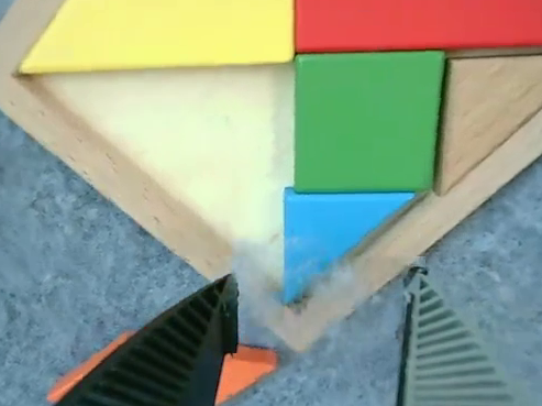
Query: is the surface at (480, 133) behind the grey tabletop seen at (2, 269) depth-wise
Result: No.
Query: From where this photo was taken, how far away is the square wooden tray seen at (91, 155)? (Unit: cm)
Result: 13.6 cm.
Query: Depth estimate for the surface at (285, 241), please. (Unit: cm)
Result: 13.8 cm.
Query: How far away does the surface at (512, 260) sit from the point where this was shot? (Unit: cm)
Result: 14.4 cm.
